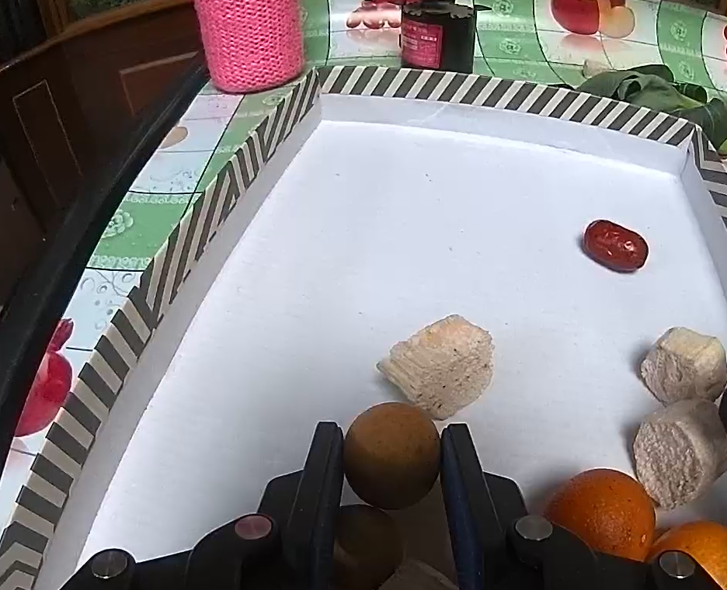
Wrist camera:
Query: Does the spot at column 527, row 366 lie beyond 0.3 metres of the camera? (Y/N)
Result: N
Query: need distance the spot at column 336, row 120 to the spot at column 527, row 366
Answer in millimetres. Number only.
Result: 190
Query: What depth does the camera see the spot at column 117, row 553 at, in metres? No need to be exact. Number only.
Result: 0.07
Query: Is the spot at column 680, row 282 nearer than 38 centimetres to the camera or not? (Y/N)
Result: Y
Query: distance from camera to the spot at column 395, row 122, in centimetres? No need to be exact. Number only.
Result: 27
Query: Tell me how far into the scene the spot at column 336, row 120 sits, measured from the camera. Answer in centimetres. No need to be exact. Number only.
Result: 27
